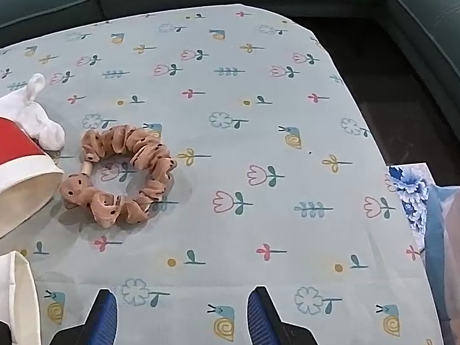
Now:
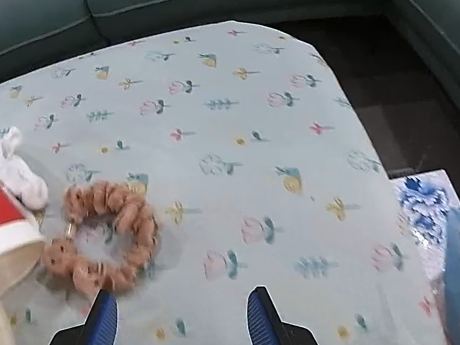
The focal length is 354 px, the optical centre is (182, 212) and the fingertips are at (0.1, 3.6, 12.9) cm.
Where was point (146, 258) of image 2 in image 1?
[161, 192]
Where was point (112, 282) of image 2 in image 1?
[127, 213]
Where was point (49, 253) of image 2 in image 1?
[66, 185]
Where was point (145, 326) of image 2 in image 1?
[157, 255]
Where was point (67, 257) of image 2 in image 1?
[85, 188]
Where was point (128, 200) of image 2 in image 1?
[146, 141]
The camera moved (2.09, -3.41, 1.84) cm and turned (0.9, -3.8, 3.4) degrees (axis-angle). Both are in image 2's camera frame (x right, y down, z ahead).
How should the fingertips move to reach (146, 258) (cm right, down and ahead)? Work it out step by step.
In image 1: (161, 192)
Lens distortion: small
Without the rotation = (161, 192) rotated by (-0.9, 3.8, -3.4) degrees = (184, 198)
Shift in y = 198 − 258 = -60 px
Pixels from centre = 198 − 212 = -14 px
Depth = (focal length × move down − pixels from centre × move ahead) ÷ shift = (354 × (-3.41) − (-14) × 1.84) ÷ (-60) = (-1207.14 − (-25.76)) ÷ (-60) = -1181.38 ÷ (-60) = 19.7 cm
Right of the camera = (x − centre x) × depth ÷ focal length = (146 − 182) × 19.7 ÷ 354 = -2.0 cm
Down from the camera = (y − centre y) × depth ÷ focal length = (258 − 212) × 19.7 ÷ 354 = 2.6 cm
Offset = (right, down, depth) − fingertips = (-2.0, 2.6, 19.7) − (0.1, 3.6, 12.9) = (-2.1, -1.0, 6.8) cm
Between the fingers? no
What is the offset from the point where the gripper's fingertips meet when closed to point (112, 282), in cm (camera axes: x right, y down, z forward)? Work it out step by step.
In image 1: (127, 213)
Lens distortion: small
Without the rotation = (127, 213) rotated by (-0.9, 3.8, -3.4) degrees = (151, 221)
Shift in y = 221 − 282 = -61 px
Pixels from centre = 221 − 212 = 9 px
Depth = (focal length × move down − pixels from centre × move ahead) ÷ shift = (354 × (-3.41) − 9 × 1.84) ÷ (-61) = (-1207.14 − 16.56) ÷ (-61) = -1223.7 ÷ (-61) = 20.1 cm
Right of the camera = (x − centre x) × depth ÷ focal length = (112 − 182) × 20.1 ÷ 354 = -4.0 cm
Down from the camera = (y − centre y) × depth ÷ focal length = (282 − 212) × 20.1 ÷ 354 = 4.0 cm
Offset = (right, down, depth) − fingertips = (-4.0, 4.0, 20.1) − (0.1, 3.6, 12.9) = (-4.1, 0.4, 7.2) cm
Between the fingers? no
